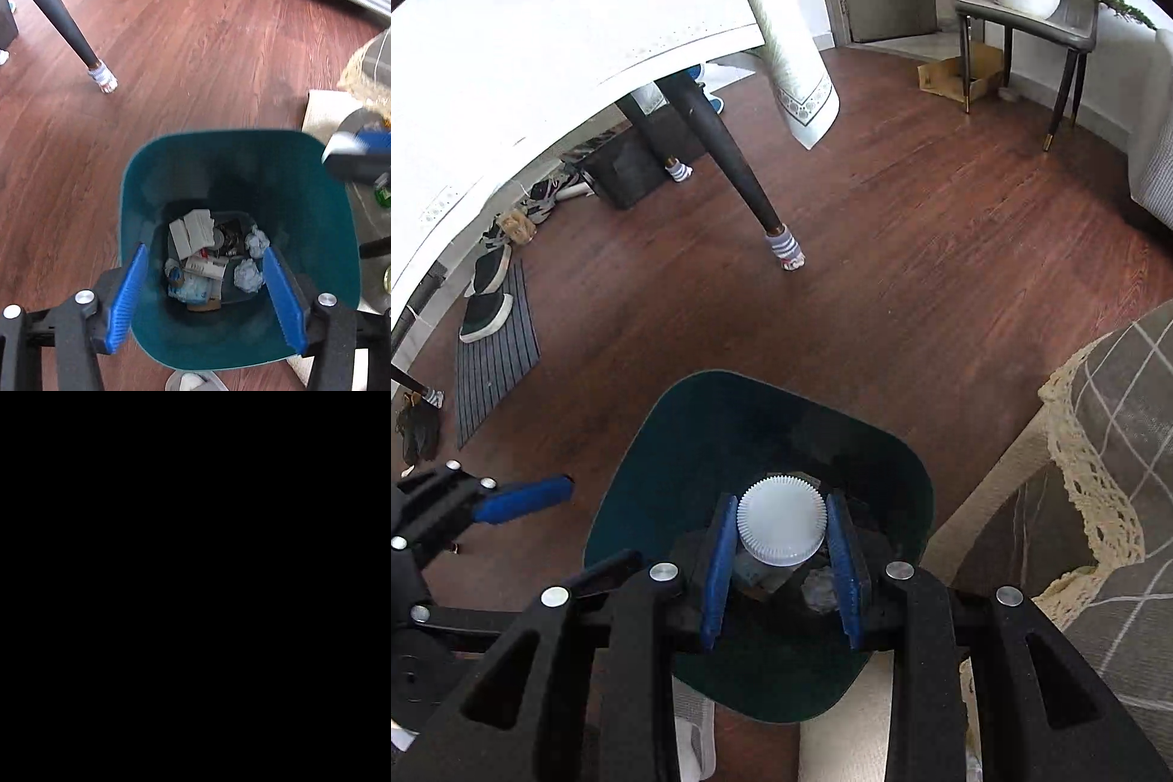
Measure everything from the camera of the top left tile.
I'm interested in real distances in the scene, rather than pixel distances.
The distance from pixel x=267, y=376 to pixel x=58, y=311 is 52.0 centimetres.
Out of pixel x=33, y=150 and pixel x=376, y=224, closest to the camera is pixel x=376, y=224.
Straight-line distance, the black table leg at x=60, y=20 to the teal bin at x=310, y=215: 54.4 centimetres.
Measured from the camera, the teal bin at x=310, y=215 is 31.4 centimetres away.
